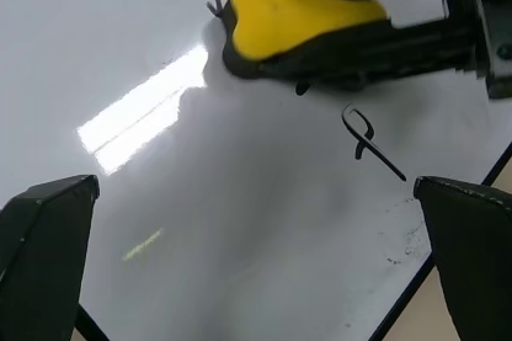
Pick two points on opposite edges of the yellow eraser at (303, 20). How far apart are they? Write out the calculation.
Real span: about 5.3 cm
Edges: (235, 20), (384, 20)
Span in pixels = 384 - 235 = 149 px
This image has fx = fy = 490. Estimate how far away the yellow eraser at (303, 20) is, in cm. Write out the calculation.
Depth = focal length * real span / span in pixels = 490 * 5.3 / 149 = 17.4 cm
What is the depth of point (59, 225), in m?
0.08
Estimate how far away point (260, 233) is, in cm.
17.3
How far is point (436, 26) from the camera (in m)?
0.16
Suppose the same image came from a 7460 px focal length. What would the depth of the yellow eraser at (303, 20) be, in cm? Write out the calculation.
Depth = focal length * real span / span in pixels = 7460 * 5.3 / 149 = 265.4 cm
